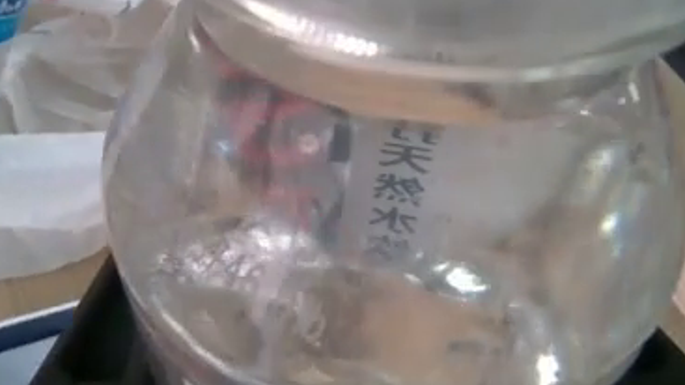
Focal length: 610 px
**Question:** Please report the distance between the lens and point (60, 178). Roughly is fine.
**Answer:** Its depth is about 27 centimetres.

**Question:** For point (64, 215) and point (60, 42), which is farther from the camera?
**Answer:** Point (60, 42) is farther.

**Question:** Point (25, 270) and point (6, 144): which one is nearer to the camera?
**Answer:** Point (6, 144) is in front.

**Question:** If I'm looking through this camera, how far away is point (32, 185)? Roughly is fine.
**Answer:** It's about 27 centimetres away.

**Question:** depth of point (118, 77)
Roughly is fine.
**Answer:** The depth is 42 centimetres.

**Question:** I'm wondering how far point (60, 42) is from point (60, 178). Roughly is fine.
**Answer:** Roughly 17 centimetres.

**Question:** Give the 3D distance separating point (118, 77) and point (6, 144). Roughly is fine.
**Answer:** approx 17 centimetres

